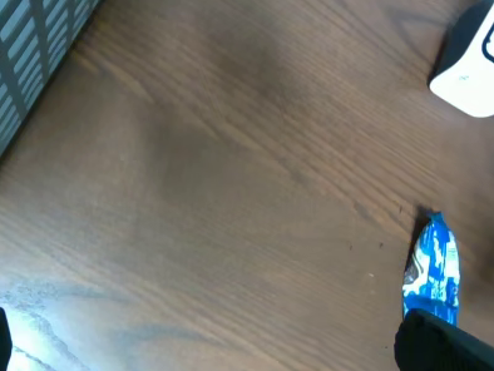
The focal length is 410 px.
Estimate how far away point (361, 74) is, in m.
0.474
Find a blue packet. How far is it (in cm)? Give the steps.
Position in the image: (430, 287)
Opposite edges: (407, 267), (458, 269)
Size in pixels = √((458 - 407)² + (269 - 267)²) = 51 px
Physical size ≈ 5.3 cm
Depth = focal length · physical size / size in pixels = 410 · 5.3 / 51 = 42.6 cm
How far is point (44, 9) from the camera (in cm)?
24.1
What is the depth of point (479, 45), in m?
0.432
